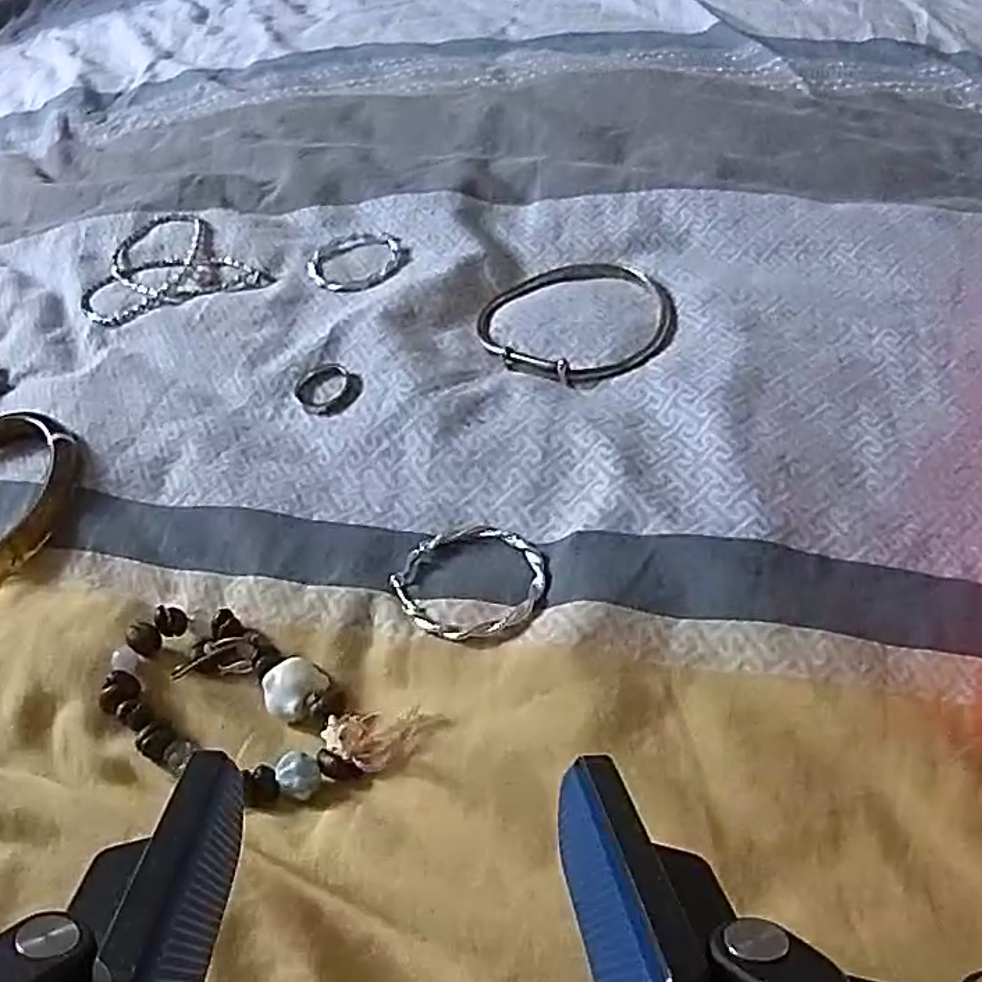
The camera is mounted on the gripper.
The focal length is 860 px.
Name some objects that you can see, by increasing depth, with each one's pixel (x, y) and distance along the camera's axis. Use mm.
- beaded bracelet: [353, 746]; 211 mm
- silver ring: [328, 388]; 298 mm
- silver chain bracelet: [203, 270]; 367 mm

